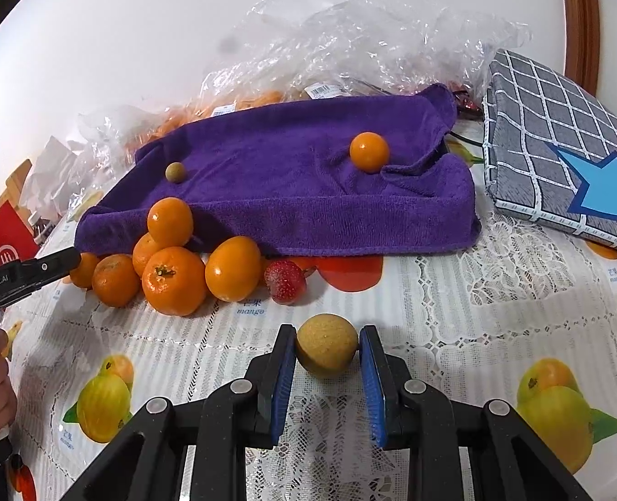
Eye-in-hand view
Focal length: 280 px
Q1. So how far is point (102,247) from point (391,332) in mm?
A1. 273 millimeters

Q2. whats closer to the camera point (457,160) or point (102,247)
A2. point (457,160)

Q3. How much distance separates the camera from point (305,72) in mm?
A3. 355 millimeters

